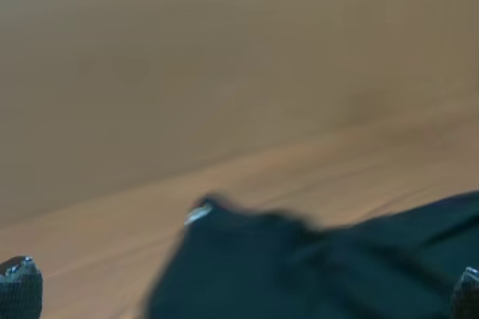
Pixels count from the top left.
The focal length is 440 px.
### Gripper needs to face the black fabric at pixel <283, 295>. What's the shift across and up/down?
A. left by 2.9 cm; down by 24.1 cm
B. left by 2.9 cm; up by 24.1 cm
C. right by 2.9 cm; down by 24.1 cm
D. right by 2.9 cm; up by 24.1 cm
C

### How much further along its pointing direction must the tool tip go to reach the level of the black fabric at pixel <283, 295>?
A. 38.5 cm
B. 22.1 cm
B

